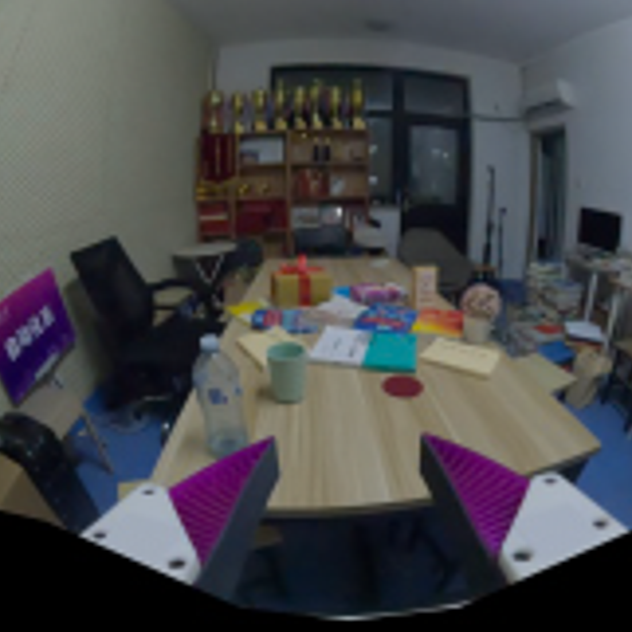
1. Distance of the teal cup at [288, 370] from the lens?
A) 0.7 metres
B) 3.1 metres
C) 1.4 metres
D) 6.5 metres
A
2. The table at [343, 453] vs the point at [575, 241]: is the first one nearer the camera?
A) No
B) Yes
B
3. Distance, the table at [343, 453] to the teal cup at [288, 370] (metres)? Roughly is fine.
0.2 metres
4. I want to know how far the point at [155, 272] is from the camera.
A) 2.7 metres
B) 1.3 metres
C) 0.6 metres
A
5. Give the depth of the point at [202, 508] relative to the camera. Give it in metres. Roughly is fine.
0.1 metres
6. From where this photo was taken, how far away is the point at [370, 135]?
A) 1.1 metres
B) 3.5 metres
C) 6.2 metres
D) 2.0 metres
B
7. Tell me how much more distant the point at [327, 88] is than the point at [539, 484].
A) 3.2 metres
B) 1.5 metres
A
8. I want to know how far the point at [194, 143] is from the camera.
A) 1.0 metres
B) 1.8 metres
C) 3.1 metres
C
